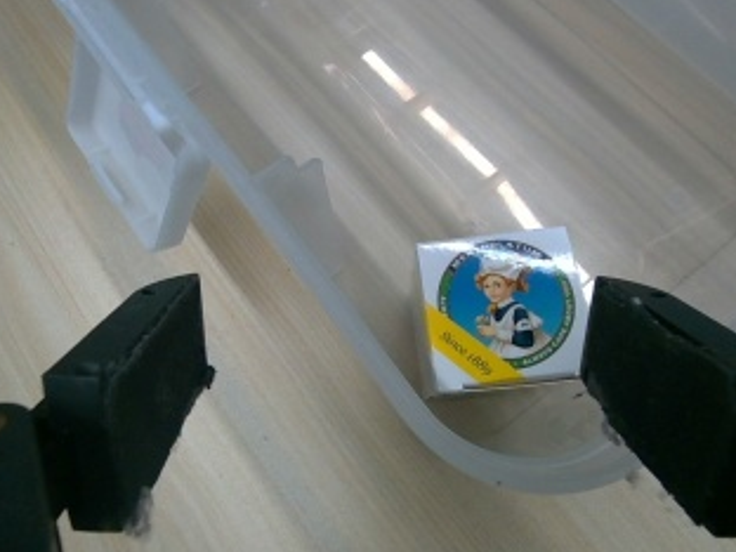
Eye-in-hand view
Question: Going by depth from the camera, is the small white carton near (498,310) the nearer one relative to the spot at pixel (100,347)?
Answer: no

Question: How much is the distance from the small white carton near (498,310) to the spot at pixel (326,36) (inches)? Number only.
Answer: 7.2

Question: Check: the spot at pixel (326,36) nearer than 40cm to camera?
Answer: yes

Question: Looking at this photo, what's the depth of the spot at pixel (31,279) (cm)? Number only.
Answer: 22.6

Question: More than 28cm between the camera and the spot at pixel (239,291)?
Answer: no

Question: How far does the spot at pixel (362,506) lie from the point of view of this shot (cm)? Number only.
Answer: 19.5

